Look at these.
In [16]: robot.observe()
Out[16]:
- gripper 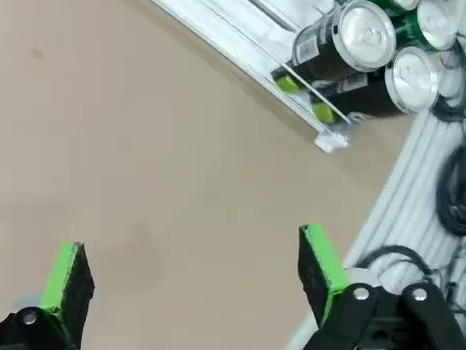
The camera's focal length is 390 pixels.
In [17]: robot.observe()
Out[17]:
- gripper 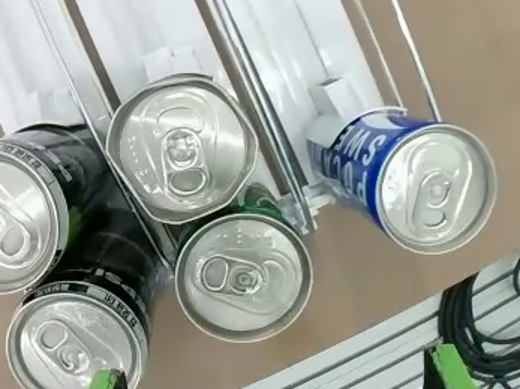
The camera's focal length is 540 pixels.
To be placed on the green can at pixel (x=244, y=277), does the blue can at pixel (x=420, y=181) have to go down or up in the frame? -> down
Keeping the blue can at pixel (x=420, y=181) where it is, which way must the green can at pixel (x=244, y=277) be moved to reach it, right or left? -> right
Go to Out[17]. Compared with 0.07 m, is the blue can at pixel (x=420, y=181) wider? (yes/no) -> no
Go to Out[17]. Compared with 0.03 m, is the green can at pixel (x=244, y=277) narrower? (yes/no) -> no
